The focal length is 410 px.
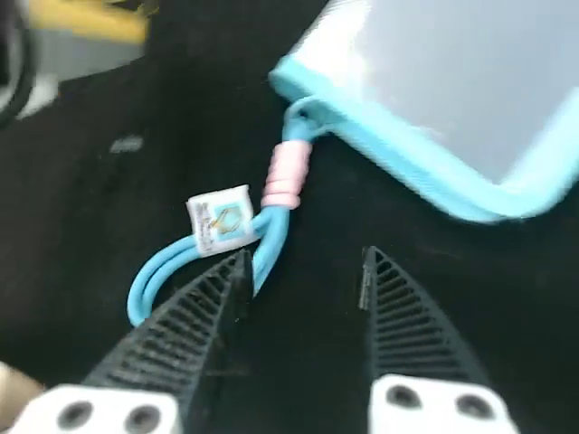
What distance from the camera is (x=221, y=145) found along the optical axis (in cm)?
20.8

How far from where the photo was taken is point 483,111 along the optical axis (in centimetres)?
18.7

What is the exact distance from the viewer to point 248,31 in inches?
8.63

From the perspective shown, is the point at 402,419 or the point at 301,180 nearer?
the point at 402,419

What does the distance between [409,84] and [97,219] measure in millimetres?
170

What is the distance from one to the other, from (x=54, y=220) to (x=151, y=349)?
15.9cm

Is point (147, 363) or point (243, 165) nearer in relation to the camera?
point (147, 363)

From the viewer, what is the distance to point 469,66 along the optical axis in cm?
19.3

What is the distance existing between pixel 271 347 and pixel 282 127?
105mm

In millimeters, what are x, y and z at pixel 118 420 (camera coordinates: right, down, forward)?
(-29, 36, 71)

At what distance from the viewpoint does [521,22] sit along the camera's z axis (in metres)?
0.192

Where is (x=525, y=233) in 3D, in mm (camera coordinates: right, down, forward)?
(102, 9, 175)

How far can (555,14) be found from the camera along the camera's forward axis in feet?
0.624

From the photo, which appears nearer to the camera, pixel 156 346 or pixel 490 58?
pixel 156 346

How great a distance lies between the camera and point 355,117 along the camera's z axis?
0.595 ft

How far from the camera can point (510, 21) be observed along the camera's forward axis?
193mm

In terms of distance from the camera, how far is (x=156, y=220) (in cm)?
20.6

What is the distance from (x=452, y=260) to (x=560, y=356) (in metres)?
0.055

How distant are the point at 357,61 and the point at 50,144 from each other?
6.73 inches

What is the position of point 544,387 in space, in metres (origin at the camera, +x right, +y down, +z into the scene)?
(0.103, 0.070, 0.163)

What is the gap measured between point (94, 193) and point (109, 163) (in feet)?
0.058
